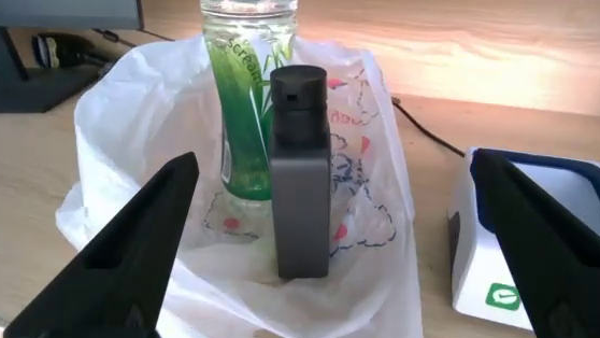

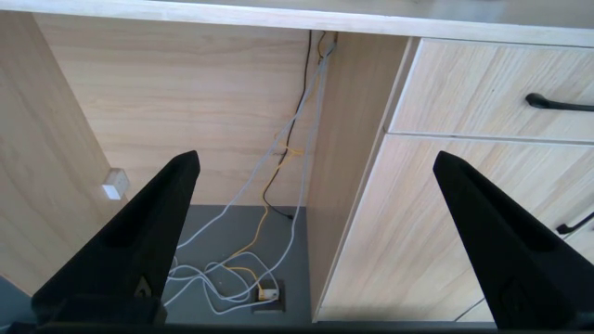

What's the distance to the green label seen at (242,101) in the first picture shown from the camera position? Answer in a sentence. Its depth is about 22.6 centimeters.
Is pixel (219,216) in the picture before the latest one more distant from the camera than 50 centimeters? no
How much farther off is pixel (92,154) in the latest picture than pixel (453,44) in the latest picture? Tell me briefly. Something like 76.2 centimeters.
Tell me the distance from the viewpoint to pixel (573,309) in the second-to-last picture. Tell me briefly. Somewhere near 7.4 centimeters.
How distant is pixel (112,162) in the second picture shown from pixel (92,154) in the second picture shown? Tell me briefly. roughly 11.5 centimeters
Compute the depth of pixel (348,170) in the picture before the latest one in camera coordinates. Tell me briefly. Approximately 32.5 centimeters.
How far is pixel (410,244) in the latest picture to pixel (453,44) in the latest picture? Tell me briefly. About 40.2 centimeters apart.
